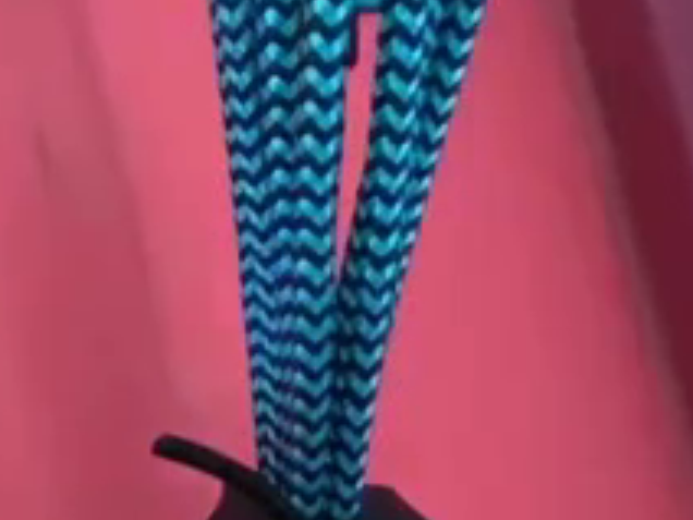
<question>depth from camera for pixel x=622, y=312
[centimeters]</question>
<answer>Roughly 19.8 centimeters.</answer>
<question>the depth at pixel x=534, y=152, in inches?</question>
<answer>About 7.9 inches from the camera.</answer>
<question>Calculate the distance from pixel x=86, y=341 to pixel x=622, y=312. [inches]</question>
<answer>Estimated: 3.8 inches.</answer>
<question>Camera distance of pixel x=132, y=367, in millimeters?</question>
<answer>168 millimeters from the camera.</answer>
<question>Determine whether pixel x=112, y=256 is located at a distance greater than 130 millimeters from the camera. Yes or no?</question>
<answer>yes</answer>
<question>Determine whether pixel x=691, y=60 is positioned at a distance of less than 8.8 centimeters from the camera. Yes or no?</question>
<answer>no</answer>
